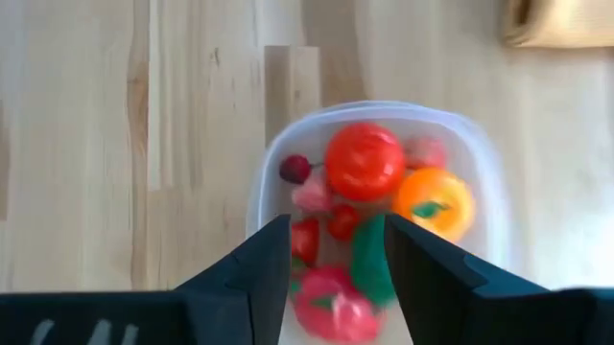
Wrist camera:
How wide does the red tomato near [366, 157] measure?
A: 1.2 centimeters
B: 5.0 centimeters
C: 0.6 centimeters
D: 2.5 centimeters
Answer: B
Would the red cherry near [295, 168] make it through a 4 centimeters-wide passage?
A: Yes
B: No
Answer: A
